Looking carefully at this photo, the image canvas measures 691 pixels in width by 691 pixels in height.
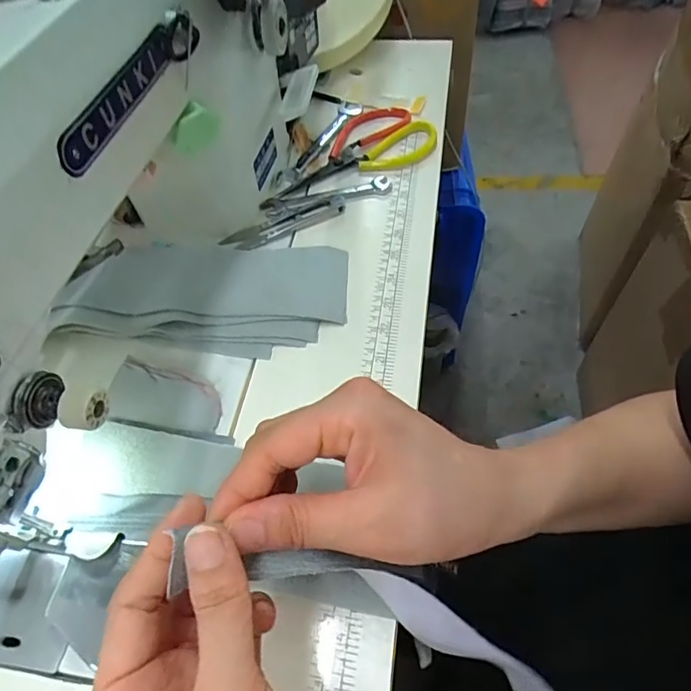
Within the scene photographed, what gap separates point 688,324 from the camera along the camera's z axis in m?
0.674

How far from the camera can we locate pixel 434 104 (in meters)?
0.580

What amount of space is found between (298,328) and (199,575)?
21.5 centimetres

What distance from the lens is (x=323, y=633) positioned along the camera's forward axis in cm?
26.6

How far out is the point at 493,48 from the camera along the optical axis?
1.455 metres

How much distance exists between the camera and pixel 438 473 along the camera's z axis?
200 millimetres

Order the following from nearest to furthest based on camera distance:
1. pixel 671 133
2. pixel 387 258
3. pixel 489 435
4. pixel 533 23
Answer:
1. pixel 387 258
2. pixel 671 133
3. pixel 489 435
4. pixel 533 23

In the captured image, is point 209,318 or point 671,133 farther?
point 671,133

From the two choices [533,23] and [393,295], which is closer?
[393,295]

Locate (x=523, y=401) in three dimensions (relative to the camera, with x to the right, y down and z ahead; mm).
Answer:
(395, 124, 1107)

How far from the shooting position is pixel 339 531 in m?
0.196

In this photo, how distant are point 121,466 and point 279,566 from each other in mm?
157

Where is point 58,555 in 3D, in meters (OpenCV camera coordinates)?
(-0.166, 0.122, 0.289)

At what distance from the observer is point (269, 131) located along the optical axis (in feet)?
1.487

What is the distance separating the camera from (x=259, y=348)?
0.371 metres

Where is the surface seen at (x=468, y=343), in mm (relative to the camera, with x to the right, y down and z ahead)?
(290, -4, 1178)

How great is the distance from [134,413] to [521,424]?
2.926 ft

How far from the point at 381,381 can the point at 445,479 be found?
0.156 metres

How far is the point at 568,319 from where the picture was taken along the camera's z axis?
1.215 m

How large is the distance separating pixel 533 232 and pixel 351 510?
1.378 m

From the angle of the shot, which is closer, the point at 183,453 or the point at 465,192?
the point at 183,453

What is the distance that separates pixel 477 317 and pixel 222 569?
3.585 feet

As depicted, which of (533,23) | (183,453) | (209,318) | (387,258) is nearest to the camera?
(183,453)
